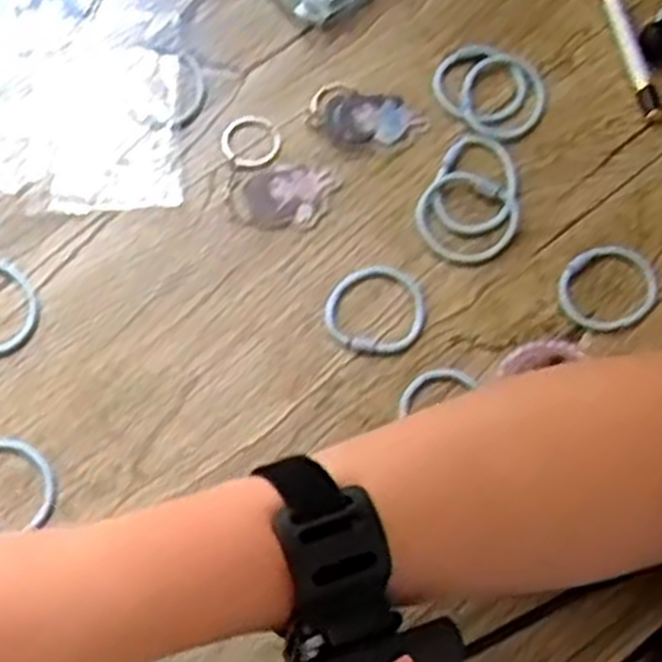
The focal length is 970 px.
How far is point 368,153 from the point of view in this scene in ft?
1.712

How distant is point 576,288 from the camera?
49.3 centimetres

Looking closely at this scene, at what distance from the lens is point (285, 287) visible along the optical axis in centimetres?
49.0

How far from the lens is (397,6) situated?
55.7 centimetres

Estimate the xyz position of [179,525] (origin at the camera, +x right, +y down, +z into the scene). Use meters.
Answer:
(-0.050, 0.064, 0.314)

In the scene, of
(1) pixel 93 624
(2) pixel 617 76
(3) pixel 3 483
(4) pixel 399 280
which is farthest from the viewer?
(2) pixel 617 76

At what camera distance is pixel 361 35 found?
0.550 metres

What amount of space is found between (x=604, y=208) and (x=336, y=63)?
0.540 feet

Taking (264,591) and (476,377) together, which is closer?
(264,591)

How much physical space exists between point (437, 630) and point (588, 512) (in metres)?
0.078

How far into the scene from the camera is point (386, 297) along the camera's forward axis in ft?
1.609

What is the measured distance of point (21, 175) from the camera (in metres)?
0.503

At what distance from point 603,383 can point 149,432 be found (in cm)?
21.3

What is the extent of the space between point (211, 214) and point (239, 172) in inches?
1.09

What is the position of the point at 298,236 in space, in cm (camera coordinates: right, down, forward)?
(-1.6, -4.8, 50.0)

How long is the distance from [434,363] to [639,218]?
0.435 ft

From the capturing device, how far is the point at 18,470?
1.465 feet

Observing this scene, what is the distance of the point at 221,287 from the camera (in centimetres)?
48.9

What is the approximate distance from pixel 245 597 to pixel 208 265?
0.723 ft

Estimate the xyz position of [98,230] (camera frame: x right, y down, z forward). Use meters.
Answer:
(-0.119, -0.051, 0.498)

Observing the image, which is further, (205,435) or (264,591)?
(205,435)

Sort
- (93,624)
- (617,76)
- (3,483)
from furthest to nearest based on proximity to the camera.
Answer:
(617,76) → (3,483) → (93,624)

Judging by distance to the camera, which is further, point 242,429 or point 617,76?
point 617,76
